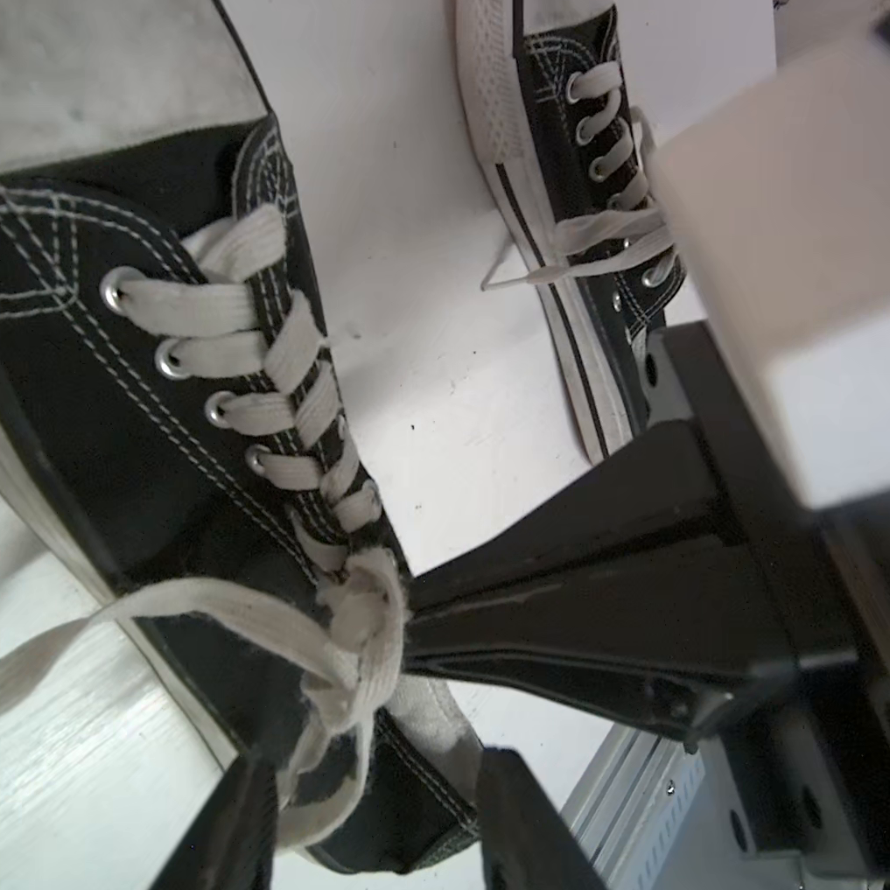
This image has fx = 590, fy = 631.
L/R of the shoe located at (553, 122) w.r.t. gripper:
right
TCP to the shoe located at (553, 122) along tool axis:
18.6 cm
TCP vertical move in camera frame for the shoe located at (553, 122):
up
